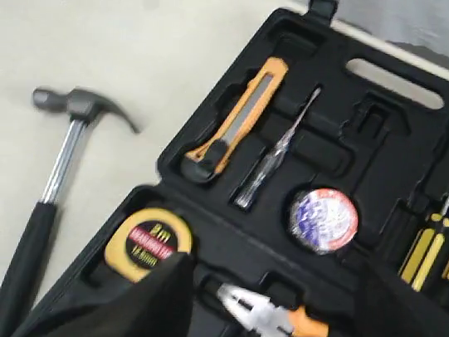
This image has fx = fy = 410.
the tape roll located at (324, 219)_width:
5 cm
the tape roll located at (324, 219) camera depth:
30 cm
